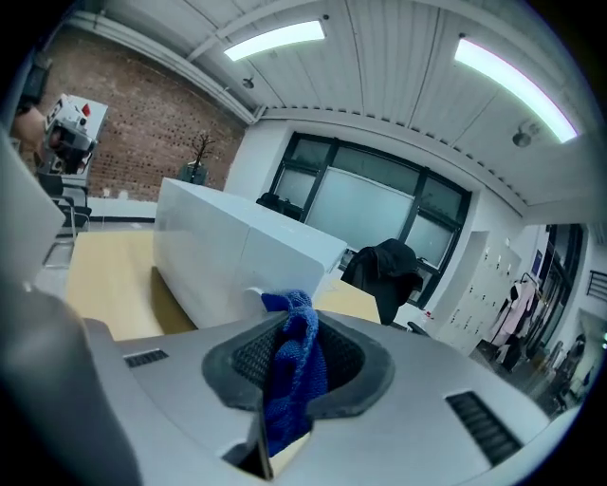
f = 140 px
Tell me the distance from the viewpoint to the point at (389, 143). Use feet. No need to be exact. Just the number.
6
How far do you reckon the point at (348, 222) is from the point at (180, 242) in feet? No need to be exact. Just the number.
8
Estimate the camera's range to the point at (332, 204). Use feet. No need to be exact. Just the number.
8
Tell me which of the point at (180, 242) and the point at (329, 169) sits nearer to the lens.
point at (180, 242)
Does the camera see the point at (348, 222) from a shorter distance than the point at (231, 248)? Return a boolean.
False
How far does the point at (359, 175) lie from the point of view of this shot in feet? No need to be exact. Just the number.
8
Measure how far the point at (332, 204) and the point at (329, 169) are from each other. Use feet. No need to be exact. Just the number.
2
